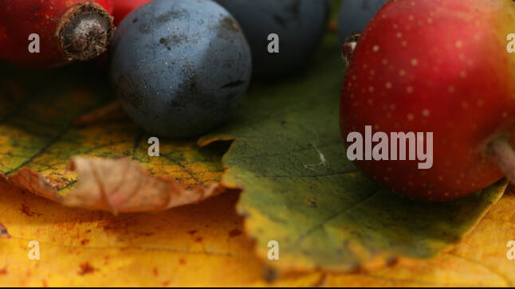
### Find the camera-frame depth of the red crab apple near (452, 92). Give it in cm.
12.1

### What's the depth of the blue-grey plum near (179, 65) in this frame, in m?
0.135

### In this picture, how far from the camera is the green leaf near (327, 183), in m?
0.132

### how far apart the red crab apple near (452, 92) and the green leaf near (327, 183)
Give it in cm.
1.8

